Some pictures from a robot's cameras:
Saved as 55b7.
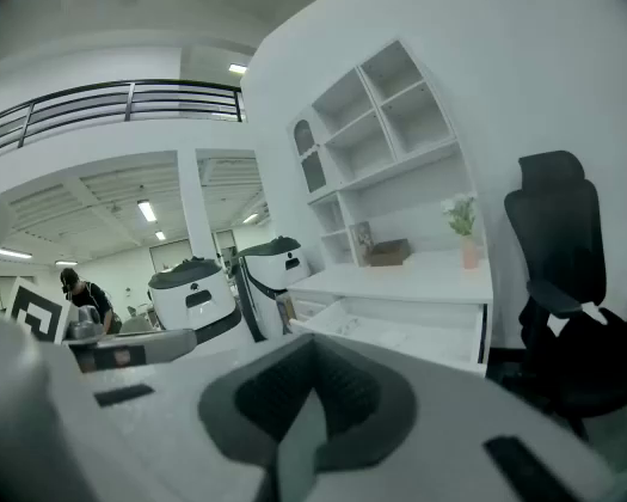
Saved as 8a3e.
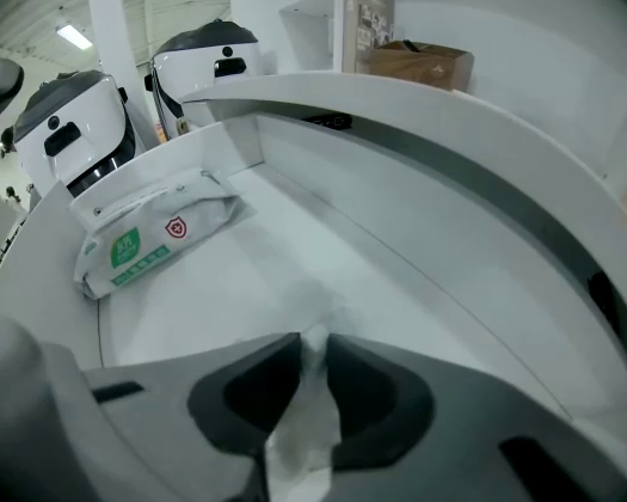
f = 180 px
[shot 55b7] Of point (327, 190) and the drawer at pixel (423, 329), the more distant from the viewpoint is point (327, 190).
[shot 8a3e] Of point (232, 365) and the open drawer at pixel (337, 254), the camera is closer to point (232, 365).
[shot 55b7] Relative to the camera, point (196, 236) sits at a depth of 1.66 m.
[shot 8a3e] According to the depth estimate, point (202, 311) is 0.13 m from the camera.
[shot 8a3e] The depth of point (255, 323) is 0.13 m.
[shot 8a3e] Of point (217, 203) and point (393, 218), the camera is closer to point (393, 218).
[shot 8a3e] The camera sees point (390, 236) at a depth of 0.15 m.
